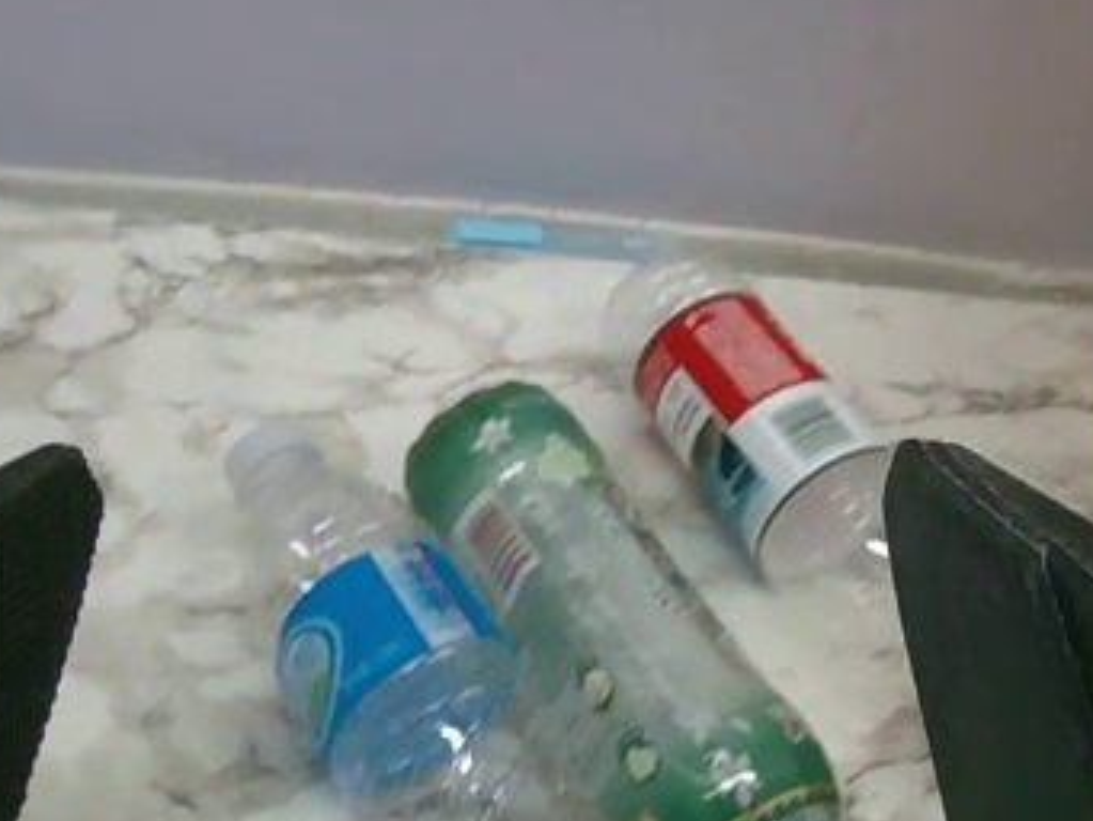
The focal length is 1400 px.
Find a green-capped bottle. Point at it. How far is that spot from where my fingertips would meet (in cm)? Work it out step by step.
Where the fingertips would meet: pixel (486, 473), depth ≈ 14.9 cm
Green-capped bottle: pixel (668, 732), depth ≈ 37.9 cm
Ahead = object depth − fingertip depth = 37.9 − 14.9 = 23.0 cm
Right of the fingertips ≈ 3.8 cm
Down from the fingertips ≈ 9.9 cm
Total distance = √(ahead² + right² + down²) = √(23.0² + 3.8² + 9.9²) = 25.3 cm
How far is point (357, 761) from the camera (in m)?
0.38
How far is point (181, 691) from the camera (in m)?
0.43
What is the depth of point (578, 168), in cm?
66.6
